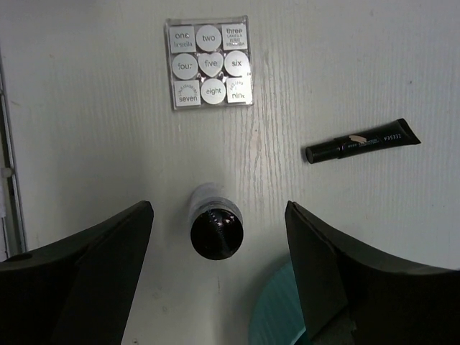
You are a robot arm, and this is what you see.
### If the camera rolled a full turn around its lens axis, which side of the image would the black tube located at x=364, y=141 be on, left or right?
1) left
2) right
2)

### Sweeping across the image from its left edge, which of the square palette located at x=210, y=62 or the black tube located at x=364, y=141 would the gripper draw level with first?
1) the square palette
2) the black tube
1)

